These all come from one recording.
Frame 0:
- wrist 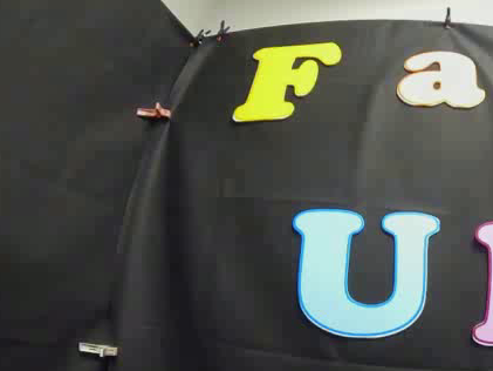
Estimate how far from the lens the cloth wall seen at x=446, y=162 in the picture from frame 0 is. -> 817 mm.
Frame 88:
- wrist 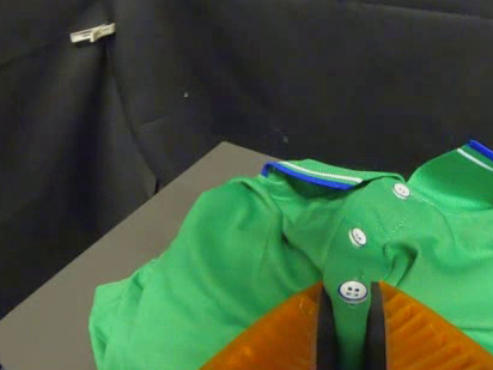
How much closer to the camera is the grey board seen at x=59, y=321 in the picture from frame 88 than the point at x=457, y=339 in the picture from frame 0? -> 389 mm.
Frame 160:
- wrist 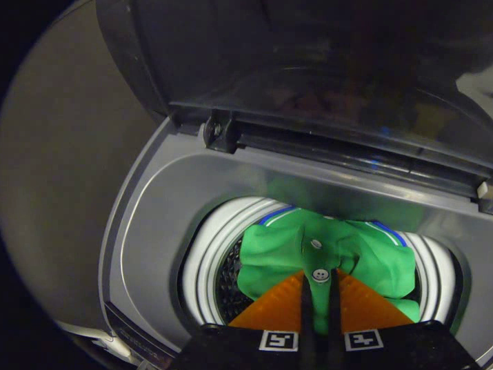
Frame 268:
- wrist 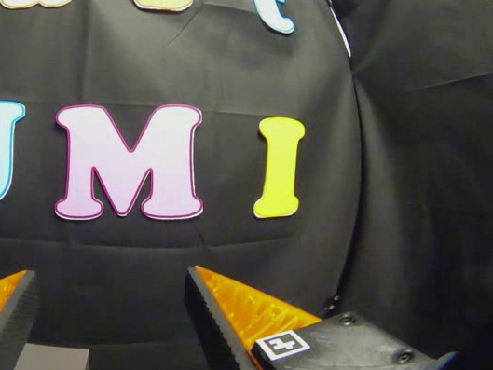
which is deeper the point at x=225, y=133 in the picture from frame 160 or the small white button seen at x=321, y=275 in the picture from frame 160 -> The point at x=225, y=133 in the picture from frame 160.
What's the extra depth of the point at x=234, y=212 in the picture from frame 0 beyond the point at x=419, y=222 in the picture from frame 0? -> 202 mm.
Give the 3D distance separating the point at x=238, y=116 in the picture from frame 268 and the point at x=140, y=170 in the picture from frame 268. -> 321 mm.
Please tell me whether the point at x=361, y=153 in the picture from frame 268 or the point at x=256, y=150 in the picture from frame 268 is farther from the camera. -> The point at x=361, y=153 in the picture from frame 268.
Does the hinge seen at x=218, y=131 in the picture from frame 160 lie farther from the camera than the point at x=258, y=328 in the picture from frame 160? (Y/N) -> Y.
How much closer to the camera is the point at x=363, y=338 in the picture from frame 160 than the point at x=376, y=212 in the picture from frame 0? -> 776 mm.
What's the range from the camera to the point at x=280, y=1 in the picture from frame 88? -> 659 mm.
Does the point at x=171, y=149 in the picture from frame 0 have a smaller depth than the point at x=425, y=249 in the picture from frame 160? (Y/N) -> N.
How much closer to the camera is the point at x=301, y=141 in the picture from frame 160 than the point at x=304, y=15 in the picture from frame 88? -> 477 mm.
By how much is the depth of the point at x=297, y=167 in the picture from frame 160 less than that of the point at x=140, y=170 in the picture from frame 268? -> 522 mm.
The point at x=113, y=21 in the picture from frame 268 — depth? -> 664 mm.
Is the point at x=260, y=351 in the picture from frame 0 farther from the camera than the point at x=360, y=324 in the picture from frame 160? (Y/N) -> Y.
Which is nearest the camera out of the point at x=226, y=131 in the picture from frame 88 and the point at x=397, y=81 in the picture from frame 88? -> The point at x=397, y=81 in the picture from frame 88.
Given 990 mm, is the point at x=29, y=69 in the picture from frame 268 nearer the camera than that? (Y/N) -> Y.
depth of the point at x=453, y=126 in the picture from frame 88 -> 646 mm.
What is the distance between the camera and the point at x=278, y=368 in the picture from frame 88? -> 97 mm.
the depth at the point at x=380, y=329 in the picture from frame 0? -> 718 mm.
